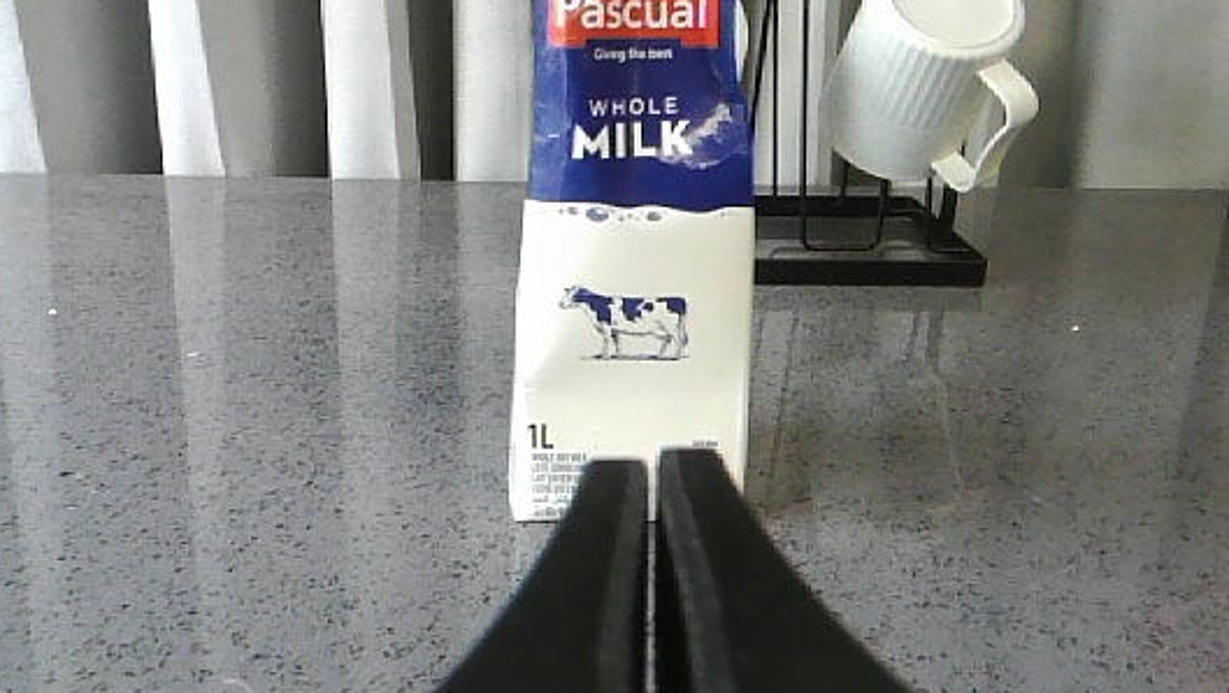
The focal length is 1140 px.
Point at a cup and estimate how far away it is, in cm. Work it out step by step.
Position in the image: (918, 73)
Edge pixels: (850, 33), (1034, 112)
Size in pixels = √((1034 − 850)² + (112 − 33)²) = 200 px
True size ≈ 9.6 cm
Distance = focal length × true size / size in pixels = 1140 × 9.6 / 200 = 54.7 cm
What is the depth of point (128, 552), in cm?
34.5
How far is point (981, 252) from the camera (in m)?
0.66
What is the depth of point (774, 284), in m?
0.59
